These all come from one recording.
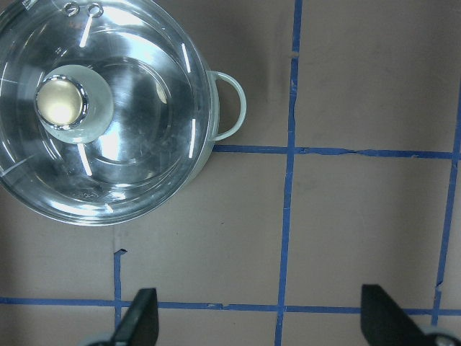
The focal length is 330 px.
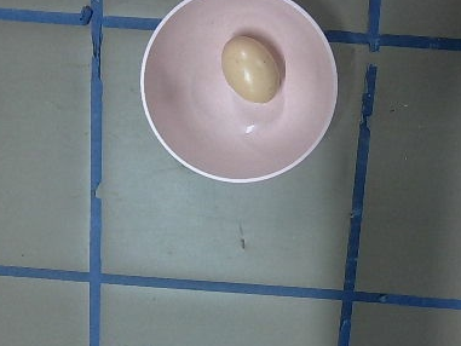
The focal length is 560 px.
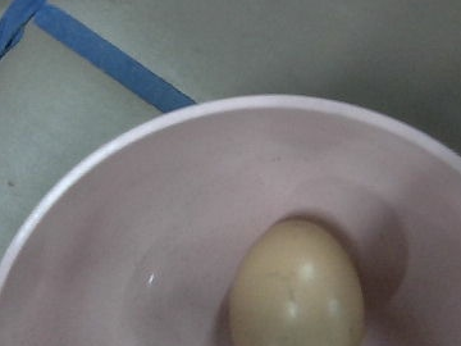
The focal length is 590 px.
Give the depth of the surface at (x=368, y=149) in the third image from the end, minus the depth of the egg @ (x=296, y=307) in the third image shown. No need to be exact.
29cm
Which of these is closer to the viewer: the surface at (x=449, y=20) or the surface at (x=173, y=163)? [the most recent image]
the surface at (x=173, y=163)
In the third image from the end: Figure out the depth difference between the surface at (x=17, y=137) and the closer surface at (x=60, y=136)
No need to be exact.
around 6cm
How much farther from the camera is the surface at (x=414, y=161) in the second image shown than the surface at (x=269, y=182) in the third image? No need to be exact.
29cm
